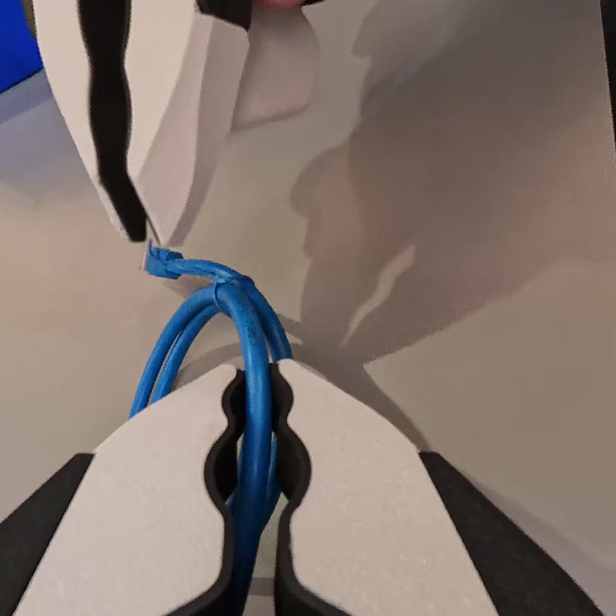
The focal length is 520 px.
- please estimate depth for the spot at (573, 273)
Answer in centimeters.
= 17.0
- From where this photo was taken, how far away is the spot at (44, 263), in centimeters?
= 29.6
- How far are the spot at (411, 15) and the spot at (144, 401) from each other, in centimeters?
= 19.2
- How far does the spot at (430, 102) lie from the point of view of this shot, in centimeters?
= 22.2
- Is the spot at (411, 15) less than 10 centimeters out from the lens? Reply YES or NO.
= NO
